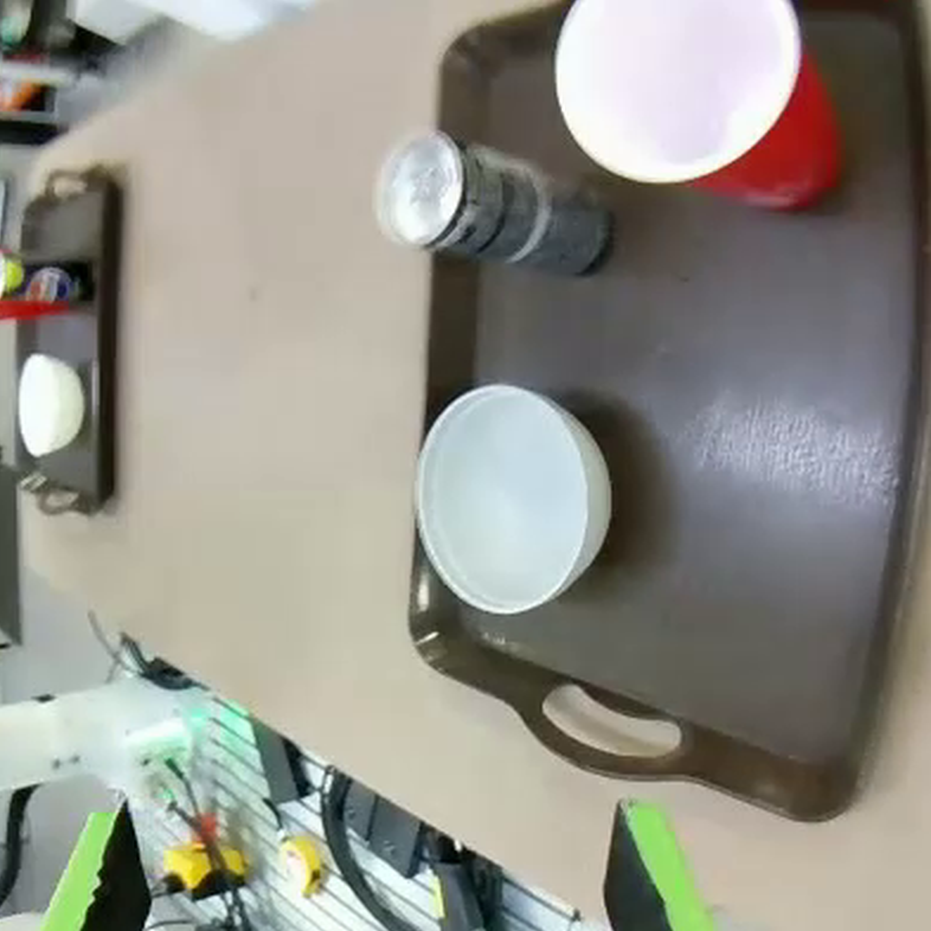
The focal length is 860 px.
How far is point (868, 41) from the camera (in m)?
0.273
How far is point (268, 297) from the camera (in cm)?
64.6
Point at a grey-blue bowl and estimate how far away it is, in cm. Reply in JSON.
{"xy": [512, 501], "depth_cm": 43.9}
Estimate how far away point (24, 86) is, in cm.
307.3
